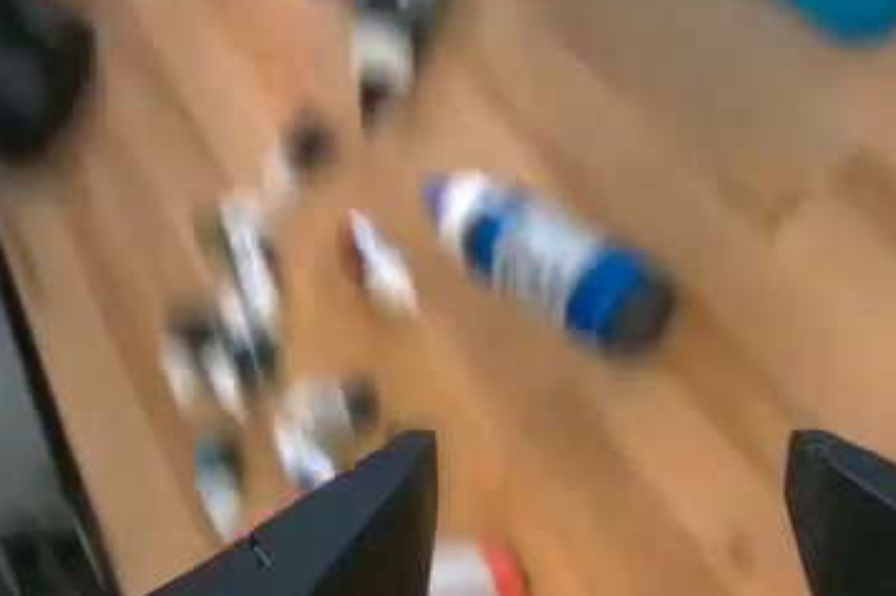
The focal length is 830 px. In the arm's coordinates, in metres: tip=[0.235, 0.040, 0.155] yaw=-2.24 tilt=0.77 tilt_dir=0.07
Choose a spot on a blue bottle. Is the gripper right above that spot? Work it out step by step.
Blue bottle: at (544, 260)
Spot straight below the gripper: (894, 483)
Gap right in the image ~ -0.104 m
Gap up in the image ~ 0.076 m
Image right, in the arm's axes = (cos(yaw), sin(yaw)) = (cos(-2.24), sin(-2.24)) = (-0.620, -0.784)
Image up, in the arm's axes = (-sin(yaw), cos(yaw)) = (0.784, -0.620)
Move = gap right * image right + gap up * image up = -0.104 * (-0.620, -0.784) + 0.076 * (0.784, -0.620) = (0.124, 0.034) m
Target = tip + move = (0.235, 0.040) + (0.124, 0.034) = (0.359, 0.074) m
Length of the move = sqrt(0.124**2 + 0.034**2) = 0.129 m
Lined up (within 0.02 m)? 0.129 >= 0.02, so no
